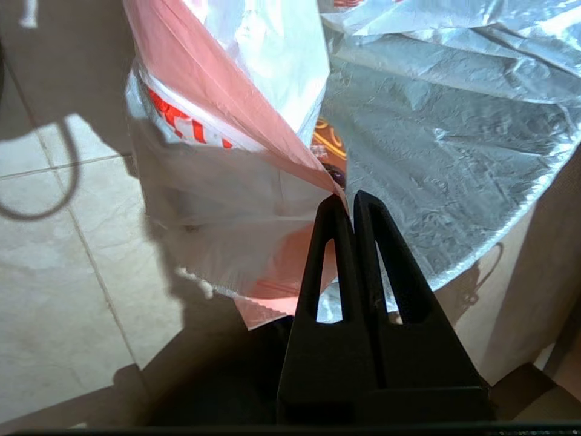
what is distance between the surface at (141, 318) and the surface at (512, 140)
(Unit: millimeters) Estimated: 452 mm.
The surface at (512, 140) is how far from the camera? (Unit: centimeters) Roughly 23.6 cm from the viewpoint.
